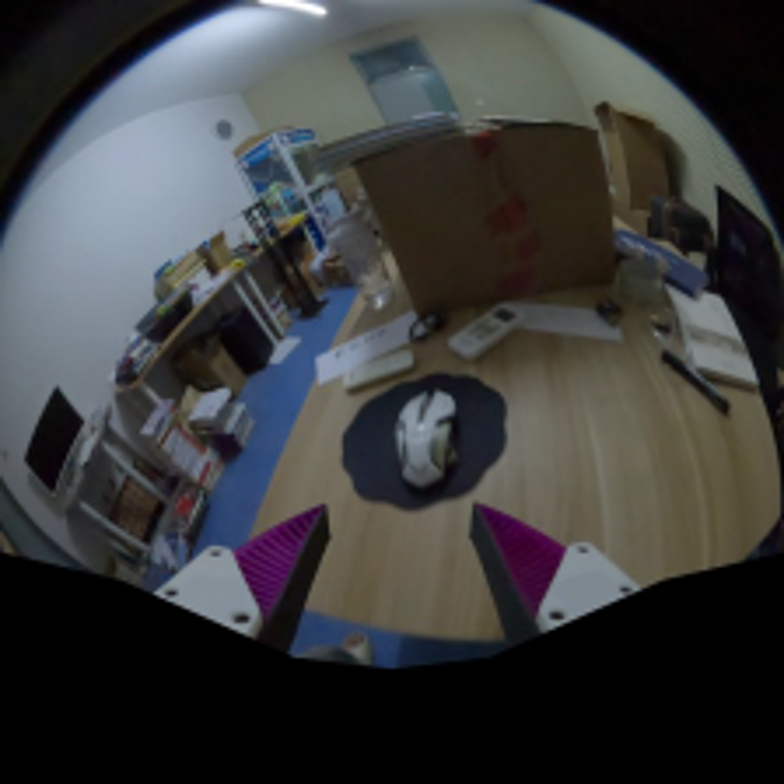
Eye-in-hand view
What translation vector, in centimeters, points from the camera to the mouse? Axes: x right, y up, z backward.
[3.6, -3.4, -33.9]

